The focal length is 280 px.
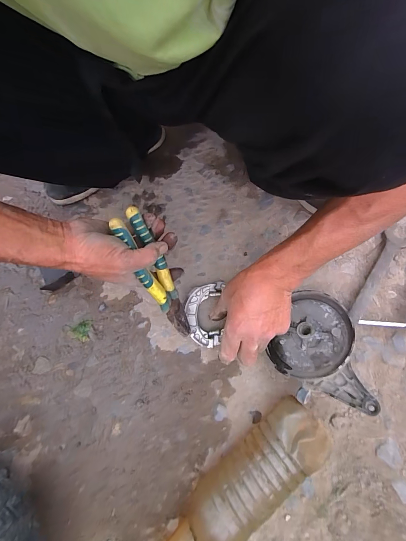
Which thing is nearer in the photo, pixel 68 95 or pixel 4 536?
pixel 4 536

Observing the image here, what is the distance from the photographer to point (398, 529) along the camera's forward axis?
366 mm

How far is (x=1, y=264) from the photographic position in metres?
0.551

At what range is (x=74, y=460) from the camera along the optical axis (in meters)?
0.447

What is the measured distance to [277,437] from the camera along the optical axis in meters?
0.351

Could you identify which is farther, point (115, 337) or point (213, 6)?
point (115, 337)

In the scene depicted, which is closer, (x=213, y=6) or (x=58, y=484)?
(x=213, y=6)

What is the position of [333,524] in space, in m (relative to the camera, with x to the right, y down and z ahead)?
(0.171, 0.321, 0.380)

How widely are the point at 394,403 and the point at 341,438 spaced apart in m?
0.093

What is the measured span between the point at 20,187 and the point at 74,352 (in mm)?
366

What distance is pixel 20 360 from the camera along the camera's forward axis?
0.496m

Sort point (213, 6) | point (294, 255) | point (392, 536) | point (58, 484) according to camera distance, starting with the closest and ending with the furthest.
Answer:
point (213, 6)
point (294, 255)
point (392, 536)
point (58, 484)

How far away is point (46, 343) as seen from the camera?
1.629ft

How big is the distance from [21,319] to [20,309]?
18 mm

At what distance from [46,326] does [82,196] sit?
245 mm

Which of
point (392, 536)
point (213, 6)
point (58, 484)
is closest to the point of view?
point (213, 6)

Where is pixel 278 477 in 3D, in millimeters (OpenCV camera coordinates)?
(90, 233, 340)

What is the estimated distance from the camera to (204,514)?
13.61 inches

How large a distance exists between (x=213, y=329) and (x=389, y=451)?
290 millimetres

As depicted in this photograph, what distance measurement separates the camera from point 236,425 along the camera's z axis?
16.59 inches

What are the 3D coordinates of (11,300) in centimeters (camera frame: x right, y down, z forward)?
(-32.9, 4.6, 52.7)

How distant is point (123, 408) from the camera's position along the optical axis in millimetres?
453

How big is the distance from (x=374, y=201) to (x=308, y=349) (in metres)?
0.221
